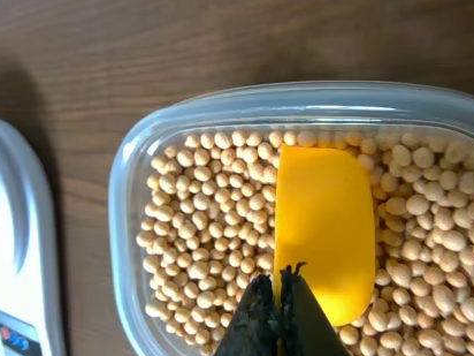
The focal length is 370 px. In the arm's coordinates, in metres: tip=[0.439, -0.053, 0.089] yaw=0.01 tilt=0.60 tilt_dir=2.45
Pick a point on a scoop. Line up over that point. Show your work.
Scoop: pixel (323, 214)
Where the gripper would land: (361, 238)
Error right in the image ≈ 0.007 m (measured in the arm's xy plane; from this camera angle, the point appears left of the landing spot)
Error up in the image ≈ 0.022 m
Image right, in the arm's axes = (cos(yaw), sin(yaw)) = (cos(0.01), sin(0.01)) = (1.000, 0.010)
Image up, in the arm's axes = (-sin(yaw), cos(yaw)) = (-0.010, 1.000)
Move = error right × image right + error up × image up = 0.007 × (1.000, 0.010) + 0.022 × (-0.010, 1.000) = (0.007, 0.022) m
New position = tip + move = (0.439, -0.053) + (0.007, 0.022) = (0.446, -0.031) m
Distance to move = √(0.007² + 0.022²) = 0.023 m
Lined up before the move (within 0.02 m)? 0.023 ≥ 0.02, so no
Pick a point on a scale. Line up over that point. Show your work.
Scale: pixel (1, 287)
Where the gripper would land: (361, 238)
Error right in the image ≈ -0.286 m
Error up in the image ≈ -0.067 m
Image right, in the arm's axes = (cos(yaw), sin(yaw)) = (cos(0.01), sin(0.01)) = (1.000, 0.010)
Image up, in the arm's axes = (-sin(yaw), cos(yaw)) = (-0.010, 1.000)
Move = error right × image right + error up × image up = -0.286 × (1.000, 0.010) + (-0.067) × (-0.010, 1.000) = (-0.285, -0.070) m
New position = tip + move = (0.439, -0.053) + (-0.285, -0.070) = (0.154, -0.123) m
Distance to move = √((-0.285)² + (-0.070)²) = 0.293 m
Lined up before the move (within 0.02 m)? 0.293 ≥ 0.02, so no
